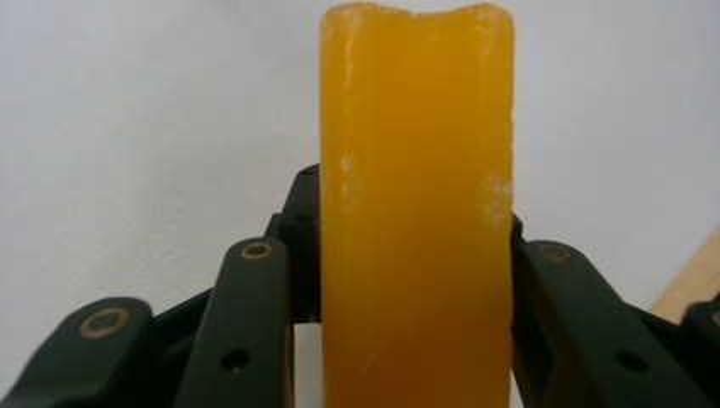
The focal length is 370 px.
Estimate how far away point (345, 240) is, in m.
0.07
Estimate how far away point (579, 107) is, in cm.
16.4
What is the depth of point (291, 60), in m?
0.16
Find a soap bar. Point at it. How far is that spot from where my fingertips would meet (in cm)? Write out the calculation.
Where the fingertips would meet: at (376, 188), depth ≈ 10.8 cm
Soap bar: at (416, 68), depth ≈ 6.8 cm
Ahead = object depth - fingertip depth = 6.8 - 10.8 = -4.0 cm
Right of the fingertips ≈ 0.6 cm
Down from the fingertips ≈ -2.0 cm
Straight-line distance = √(ahead² + right² + down²) = √((-4.0)² + 0.6² + (-2.0)²) = 4.5 cm
